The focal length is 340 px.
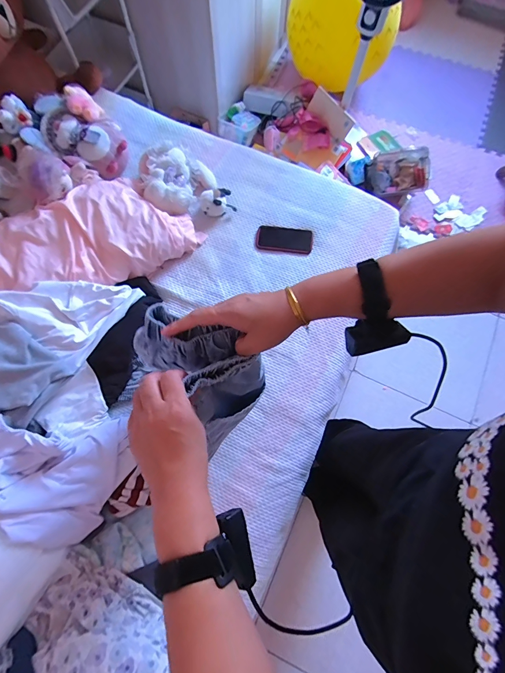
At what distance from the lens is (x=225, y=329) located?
41.0cm

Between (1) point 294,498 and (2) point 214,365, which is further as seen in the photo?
(1) point 294,498

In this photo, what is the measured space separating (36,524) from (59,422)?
8.83 inches

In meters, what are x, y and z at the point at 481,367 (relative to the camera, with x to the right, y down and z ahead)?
(0.932, 0.126, 1.376)

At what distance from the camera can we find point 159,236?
964 millimetres

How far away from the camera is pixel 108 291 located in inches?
36.23

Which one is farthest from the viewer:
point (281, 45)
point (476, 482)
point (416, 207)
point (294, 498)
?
point (281, 45)

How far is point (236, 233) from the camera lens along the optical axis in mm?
1088

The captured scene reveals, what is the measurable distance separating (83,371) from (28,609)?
1.643 ft

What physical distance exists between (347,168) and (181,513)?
1.92m

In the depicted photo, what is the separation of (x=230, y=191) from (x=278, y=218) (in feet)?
0.59

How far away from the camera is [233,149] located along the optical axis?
1.20 m

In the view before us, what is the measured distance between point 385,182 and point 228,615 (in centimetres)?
183.1

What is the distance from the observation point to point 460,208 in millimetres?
1736

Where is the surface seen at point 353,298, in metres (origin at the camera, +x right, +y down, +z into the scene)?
(0.107, -0.041, 0.358)

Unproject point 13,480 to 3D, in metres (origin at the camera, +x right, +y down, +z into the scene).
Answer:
(-0.538, 0.325, 0.760)

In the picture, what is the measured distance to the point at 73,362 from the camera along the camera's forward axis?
2.831 ft

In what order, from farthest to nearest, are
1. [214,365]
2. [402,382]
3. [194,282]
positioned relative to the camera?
1. [402,382]
2. [194,282]
3. [214,365]

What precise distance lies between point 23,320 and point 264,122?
1.71 m

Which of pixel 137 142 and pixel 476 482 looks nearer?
pixel 476 482

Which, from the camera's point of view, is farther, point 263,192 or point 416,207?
point 416,207

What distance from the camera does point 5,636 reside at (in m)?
0.67

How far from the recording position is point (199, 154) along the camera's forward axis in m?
1.18
